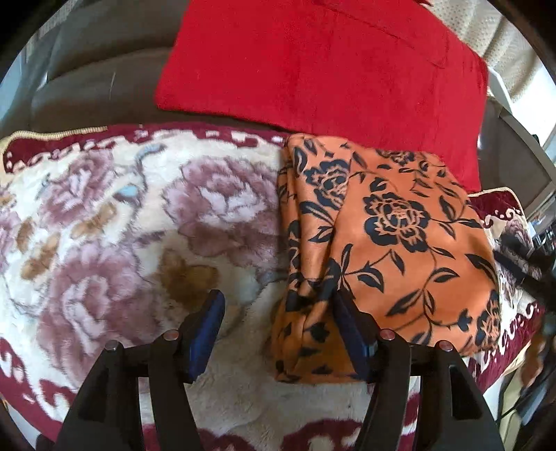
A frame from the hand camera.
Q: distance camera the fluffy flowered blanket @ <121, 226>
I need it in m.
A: 0.146 m
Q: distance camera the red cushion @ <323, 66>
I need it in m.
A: 0.270 m
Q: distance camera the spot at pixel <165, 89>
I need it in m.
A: 0.236 m
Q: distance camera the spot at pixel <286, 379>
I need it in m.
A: 0.113 m
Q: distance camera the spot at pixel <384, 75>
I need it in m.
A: 0.287 m
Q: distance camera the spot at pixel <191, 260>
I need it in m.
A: 0.150 m
